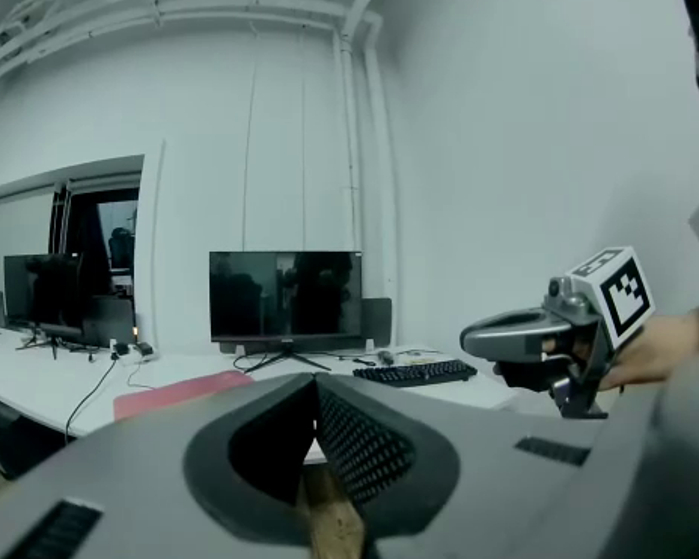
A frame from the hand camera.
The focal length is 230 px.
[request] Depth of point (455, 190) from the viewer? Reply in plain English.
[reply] The estimated depth of point (455, 190) from the camera is 39.1 in.
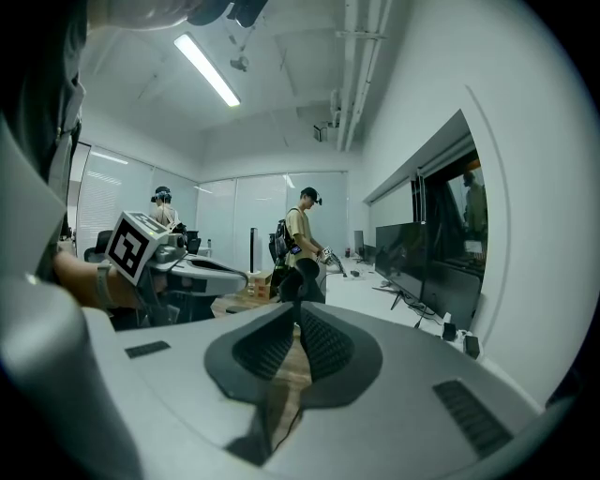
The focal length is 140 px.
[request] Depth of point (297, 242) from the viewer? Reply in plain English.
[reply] The estimated depth of point (297, 242) from the camera is 59.3 in.
